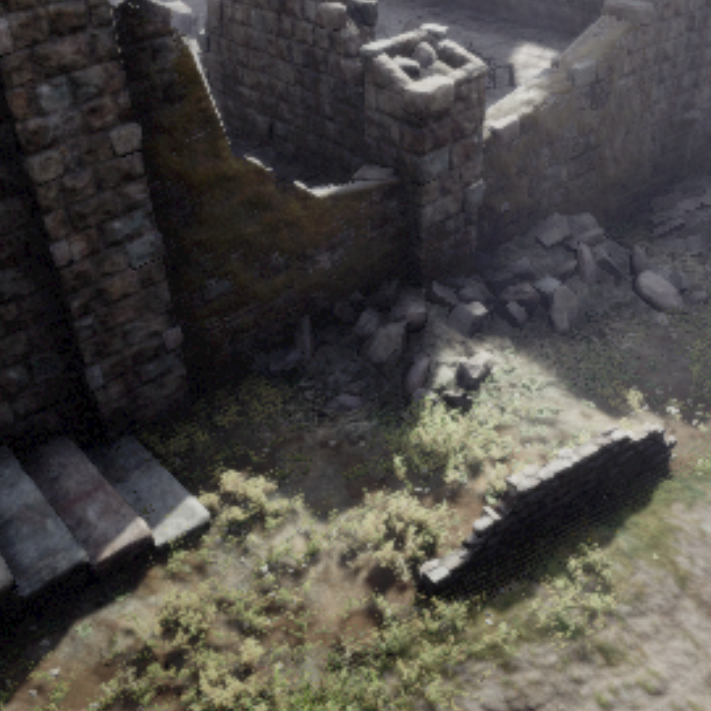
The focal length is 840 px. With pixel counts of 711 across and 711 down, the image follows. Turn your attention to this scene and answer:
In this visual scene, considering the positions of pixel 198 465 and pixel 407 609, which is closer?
pixel 407 609

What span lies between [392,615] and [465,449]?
2690 millimetres

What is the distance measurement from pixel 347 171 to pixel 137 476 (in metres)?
6.77

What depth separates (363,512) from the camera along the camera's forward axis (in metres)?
10.5

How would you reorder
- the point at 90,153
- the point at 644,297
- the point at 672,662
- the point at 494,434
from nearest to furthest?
the point at 672,662, the point at 90,153, the point at 494,434, the point at 644,297

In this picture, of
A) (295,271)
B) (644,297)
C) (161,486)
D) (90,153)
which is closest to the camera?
(90,153)

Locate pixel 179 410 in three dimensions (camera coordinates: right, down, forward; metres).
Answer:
(-2.48, 0.75, 11.90)

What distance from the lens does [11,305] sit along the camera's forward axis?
9930 millimetres

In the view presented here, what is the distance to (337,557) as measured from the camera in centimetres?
994

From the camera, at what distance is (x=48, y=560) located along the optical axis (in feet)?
30.2

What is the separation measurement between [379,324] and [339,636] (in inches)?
204

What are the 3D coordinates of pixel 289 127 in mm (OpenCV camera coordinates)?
(-1253, -4369, 15714)

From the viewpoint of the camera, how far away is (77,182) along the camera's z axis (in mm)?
9378

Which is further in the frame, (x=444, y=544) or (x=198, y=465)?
(x=198, y=465)

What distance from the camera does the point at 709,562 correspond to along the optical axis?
9584 mm

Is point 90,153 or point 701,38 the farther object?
point 701,38

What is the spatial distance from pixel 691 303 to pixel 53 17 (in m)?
11.3

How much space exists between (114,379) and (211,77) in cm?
890

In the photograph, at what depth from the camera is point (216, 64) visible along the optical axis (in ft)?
55.5

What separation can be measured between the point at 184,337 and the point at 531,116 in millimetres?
7092

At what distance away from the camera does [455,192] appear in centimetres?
1330

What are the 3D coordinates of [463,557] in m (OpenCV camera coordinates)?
(1.18, 2.20, 9.42)

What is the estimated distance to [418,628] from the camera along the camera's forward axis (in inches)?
355
